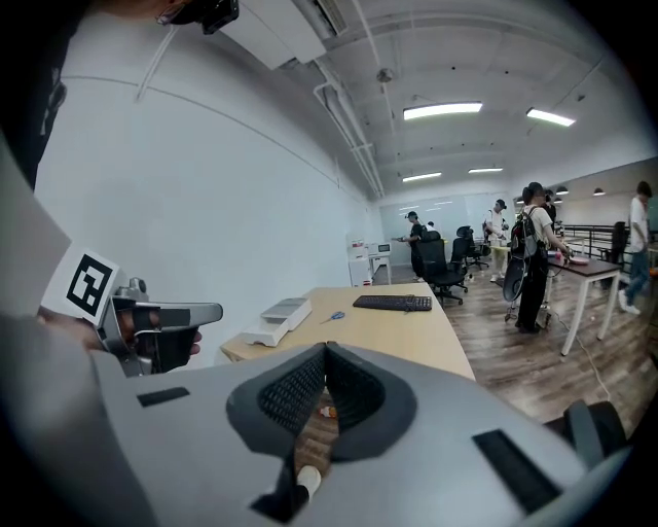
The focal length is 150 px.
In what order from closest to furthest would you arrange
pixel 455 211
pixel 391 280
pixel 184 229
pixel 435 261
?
pixel 184 229, pixel 435 261, pixel 391 280, pixel 455 211

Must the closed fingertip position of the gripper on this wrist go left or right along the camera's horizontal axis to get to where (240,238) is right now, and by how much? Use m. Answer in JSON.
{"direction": "left", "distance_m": 0.508}

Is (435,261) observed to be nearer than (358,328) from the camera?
No

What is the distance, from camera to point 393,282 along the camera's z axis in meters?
3.566

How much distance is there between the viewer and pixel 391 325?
2.090 ft

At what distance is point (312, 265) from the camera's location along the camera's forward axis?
151.4 centimetres

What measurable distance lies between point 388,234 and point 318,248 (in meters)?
4.399

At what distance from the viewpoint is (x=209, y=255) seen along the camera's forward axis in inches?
26.03

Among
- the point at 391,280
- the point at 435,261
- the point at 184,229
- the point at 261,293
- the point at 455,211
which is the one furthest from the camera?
the point at 455,211

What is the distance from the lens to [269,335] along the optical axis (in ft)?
1.927

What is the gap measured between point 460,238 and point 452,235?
10.188 ft

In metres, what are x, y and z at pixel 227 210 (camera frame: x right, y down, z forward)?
(-0.564, -0.319, 0.760)

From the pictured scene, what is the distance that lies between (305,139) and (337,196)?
0.968m

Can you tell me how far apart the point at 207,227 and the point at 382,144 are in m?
4.595

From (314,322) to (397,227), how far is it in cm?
527.0

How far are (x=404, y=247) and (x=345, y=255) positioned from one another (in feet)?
11.767

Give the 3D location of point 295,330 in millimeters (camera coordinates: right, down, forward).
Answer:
(-160, 314, 727)

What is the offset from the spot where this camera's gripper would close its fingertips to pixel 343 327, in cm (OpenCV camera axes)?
(8.1, 23.1, 59.2)

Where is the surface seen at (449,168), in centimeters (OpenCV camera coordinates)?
(398.7, -323.8, 381.5)

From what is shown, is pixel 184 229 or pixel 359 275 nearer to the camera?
pixel 184 229

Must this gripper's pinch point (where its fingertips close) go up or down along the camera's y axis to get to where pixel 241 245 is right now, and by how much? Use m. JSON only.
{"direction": "up", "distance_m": 0.180}

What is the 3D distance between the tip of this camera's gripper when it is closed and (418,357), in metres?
0.491

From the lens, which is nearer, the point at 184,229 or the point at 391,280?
the point at 184,229

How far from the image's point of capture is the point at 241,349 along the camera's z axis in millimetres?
618

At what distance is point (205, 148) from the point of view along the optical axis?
0.597 metres

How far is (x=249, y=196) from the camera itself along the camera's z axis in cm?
89.8

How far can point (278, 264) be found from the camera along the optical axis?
110.4 cm
